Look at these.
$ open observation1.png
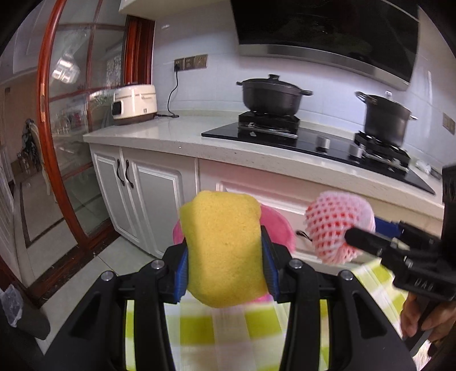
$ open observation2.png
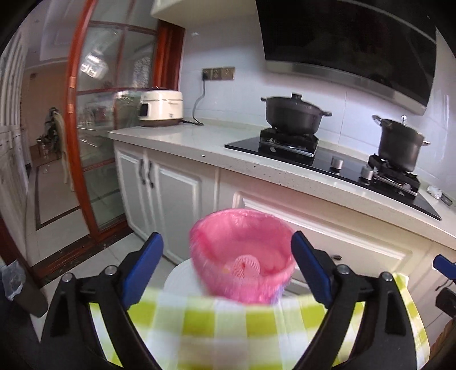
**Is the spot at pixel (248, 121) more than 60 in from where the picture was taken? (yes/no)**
No.

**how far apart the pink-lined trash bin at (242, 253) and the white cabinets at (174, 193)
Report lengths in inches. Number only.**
14.4

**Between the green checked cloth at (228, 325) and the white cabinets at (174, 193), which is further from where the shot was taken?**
white cabinets

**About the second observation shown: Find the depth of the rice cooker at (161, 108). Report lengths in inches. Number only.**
35.1

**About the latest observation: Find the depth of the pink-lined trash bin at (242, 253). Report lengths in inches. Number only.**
19.3

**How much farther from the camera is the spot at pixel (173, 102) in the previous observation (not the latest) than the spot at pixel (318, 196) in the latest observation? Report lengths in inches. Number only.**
27.3

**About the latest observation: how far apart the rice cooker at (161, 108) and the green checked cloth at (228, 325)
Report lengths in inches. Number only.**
40.4

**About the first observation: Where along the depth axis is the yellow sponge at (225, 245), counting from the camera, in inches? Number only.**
3.4

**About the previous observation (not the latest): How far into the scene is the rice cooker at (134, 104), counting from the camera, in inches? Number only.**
31.1

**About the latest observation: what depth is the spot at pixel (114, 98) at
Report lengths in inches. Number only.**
35.6

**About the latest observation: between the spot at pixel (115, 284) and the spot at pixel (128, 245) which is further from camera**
spot at pixel (128, 245)

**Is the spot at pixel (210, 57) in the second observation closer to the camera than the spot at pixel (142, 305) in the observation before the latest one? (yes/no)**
No.

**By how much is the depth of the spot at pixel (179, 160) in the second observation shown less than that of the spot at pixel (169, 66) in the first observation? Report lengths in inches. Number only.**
13.8

